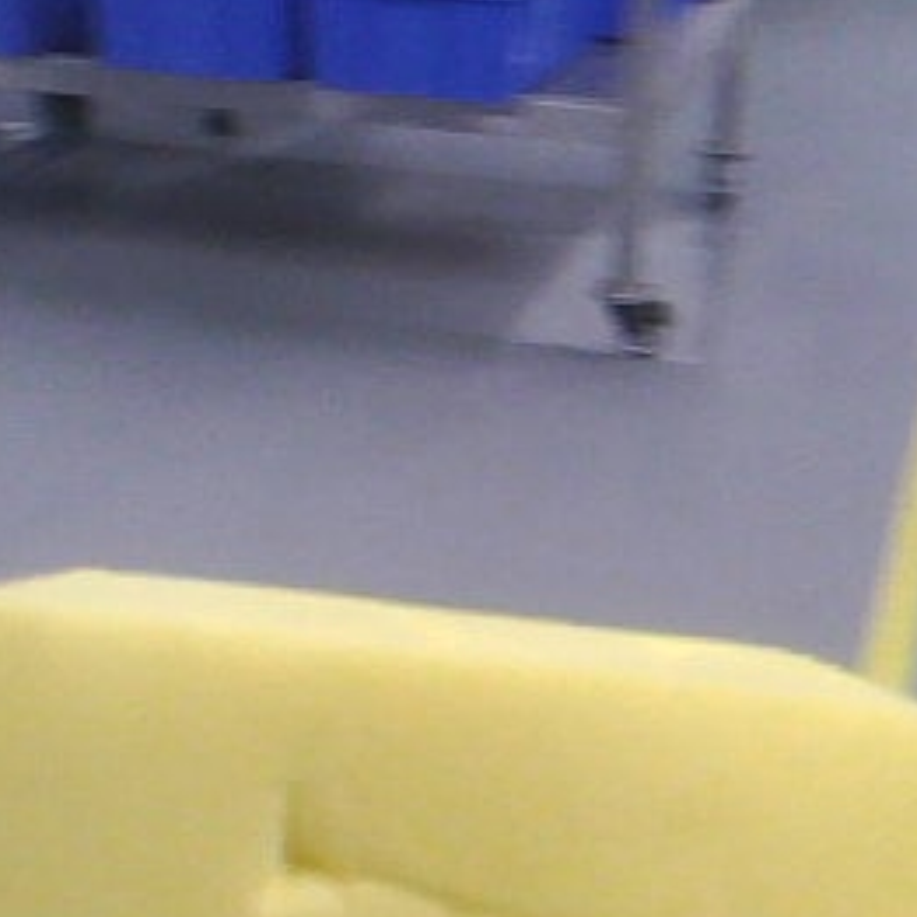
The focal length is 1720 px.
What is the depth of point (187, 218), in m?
3.197
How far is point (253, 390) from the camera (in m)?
2.572
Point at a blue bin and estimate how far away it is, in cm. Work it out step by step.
Pixel: (439, 12)
Edge pixels: (311, 4), (590, 22)
Apparent size = √((590 - 311)² + (22 - 4)²) = 280 px
Actual size ≈ 41.3 cm
Distance from the camera = focal length × actual size / apparent size = 1720 × 41.3 / 280 = 253.7 cm
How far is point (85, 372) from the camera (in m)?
2.634
